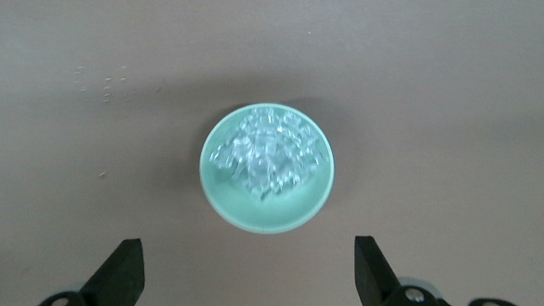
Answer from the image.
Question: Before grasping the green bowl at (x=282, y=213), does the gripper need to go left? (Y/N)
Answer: N.

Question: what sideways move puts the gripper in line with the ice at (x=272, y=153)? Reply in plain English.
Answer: For the ice at (x=272, y=153): 1.2 cm to the right.

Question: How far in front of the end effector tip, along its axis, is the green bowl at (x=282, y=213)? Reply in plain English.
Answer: That'd be 21.2 cm.

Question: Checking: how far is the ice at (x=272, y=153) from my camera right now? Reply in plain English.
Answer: 37.9 cm, roughly.

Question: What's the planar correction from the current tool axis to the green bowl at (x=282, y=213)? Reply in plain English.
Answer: Aligning the claw with the green bowl at (x=282, y=213) in the gripper's own frame takes 2.3 cm to the right and 7.2 cm down.

